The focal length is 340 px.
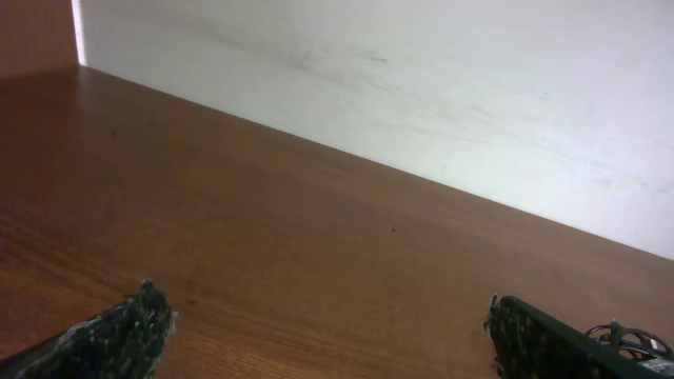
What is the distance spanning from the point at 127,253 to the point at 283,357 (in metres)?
0.17

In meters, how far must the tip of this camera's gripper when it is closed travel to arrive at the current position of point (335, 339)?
0.21

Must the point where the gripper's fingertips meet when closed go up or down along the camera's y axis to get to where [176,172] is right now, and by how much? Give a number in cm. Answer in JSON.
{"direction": "up", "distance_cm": 5.6}

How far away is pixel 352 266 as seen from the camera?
37.2 cm

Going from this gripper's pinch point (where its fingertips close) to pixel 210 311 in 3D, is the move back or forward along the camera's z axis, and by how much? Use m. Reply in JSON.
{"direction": "forward", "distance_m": 0.182}

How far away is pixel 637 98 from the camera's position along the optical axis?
0.52 meters

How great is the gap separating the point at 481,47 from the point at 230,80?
1.387 ft

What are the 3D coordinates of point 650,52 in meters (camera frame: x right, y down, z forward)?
(0.454, -0.201, 0.493)

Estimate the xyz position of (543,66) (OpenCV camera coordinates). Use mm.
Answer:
(318, -190, 523)

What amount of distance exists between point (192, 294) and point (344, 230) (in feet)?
0.64

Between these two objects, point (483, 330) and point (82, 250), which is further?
point (483, 330)

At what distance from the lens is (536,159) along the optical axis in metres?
0.59

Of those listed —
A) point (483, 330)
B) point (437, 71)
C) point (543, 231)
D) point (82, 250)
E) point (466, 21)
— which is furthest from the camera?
point (543, 231)

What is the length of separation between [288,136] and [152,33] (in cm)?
29.4

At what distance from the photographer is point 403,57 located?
0.55m

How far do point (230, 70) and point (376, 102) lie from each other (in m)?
0.26

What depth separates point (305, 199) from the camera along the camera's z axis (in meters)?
0.46

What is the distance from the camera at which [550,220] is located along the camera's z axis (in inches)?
24.73

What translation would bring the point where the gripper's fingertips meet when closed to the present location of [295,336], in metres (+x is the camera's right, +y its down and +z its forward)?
(-0.034, 0.086, 0.184)

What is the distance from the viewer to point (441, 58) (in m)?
0.54

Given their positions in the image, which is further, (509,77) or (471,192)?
(471,192)

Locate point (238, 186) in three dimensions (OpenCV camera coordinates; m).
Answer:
(-0.128, -0.004, 0.439)

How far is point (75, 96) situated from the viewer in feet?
1.71

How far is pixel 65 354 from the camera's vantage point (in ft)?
0.20

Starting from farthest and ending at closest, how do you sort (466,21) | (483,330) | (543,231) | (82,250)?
(543,231)
(466,21)
(483,330)
(82,250)

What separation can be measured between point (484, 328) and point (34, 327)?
37.8cm

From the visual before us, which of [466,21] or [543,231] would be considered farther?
[543,231]
